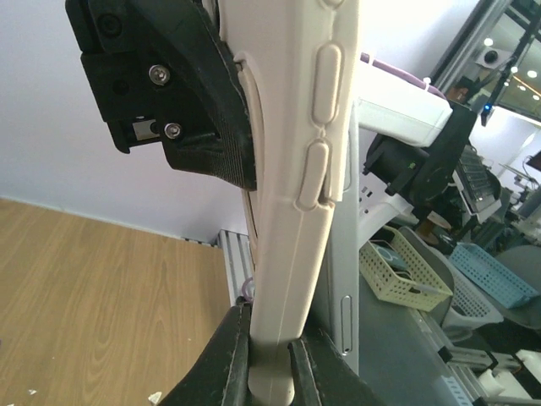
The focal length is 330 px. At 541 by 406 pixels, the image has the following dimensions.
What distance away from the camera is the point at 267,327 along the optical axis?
0.238ft

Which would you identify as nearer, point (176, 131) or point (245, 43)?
point (245, 43)

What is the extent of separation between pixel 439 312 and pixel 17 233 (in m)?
1.004

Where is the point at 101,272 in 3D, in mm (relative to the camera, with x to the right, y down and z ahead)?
(-274, 108, 536)

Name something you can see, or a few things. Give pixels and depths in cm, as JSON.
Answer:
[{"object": "phone case", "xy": [292, 220], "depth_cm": 6.2}]

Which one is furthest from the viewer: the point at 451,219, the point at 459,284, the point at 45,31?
the point at 451,219

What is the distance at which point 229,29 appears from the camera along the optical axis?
0.080 metres

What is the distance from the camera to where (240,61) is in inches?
3.08

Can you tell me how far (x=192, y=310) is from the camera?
0.556 metres

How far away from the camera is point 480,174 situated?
80.2 centimetres

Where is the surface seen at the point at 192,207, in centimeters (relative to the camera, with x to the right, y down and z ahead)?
(-17.0, 0.3, 73.3)

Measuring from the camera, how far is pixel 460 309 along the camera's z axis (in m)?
1.070

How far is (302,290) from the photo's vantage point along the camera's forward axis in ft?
0.224

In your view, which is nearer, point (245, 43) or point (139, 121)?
point (245, 43)

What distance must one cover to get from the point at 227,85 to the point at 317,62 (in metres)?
0.035

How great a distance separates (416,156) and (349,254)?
1.171 ft

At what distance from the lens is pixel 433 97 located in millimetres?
330

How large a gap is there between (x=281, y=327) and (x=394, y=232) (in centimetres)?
108.1
